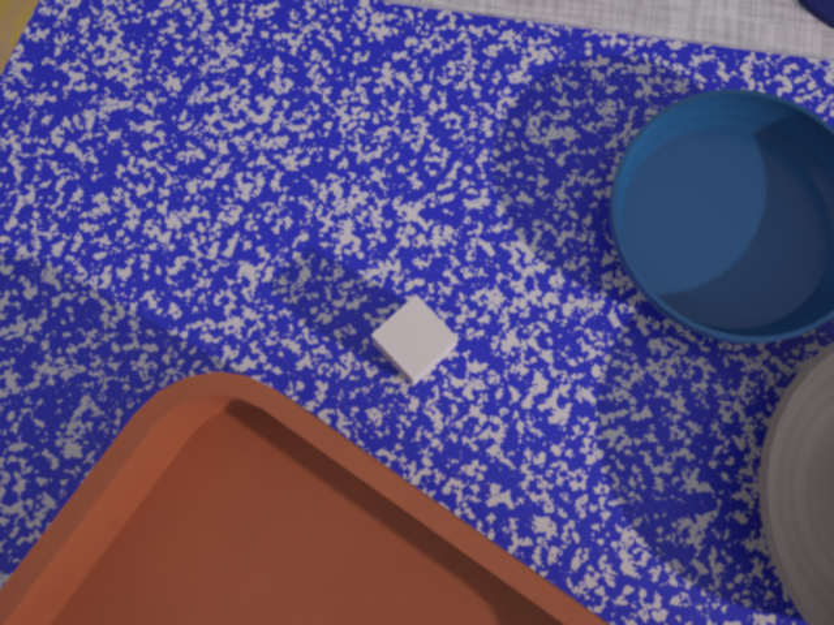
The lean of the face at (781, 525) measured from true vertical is 43 deg.
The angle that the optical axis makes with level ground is 78 deg.
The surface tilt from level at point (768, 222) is 0 deg.
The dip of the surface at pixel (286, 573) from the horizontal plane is 0 deg.
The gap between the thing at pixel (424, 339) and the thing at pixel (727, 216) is 7 cm.
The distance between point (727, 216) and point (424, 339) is 14 cm.
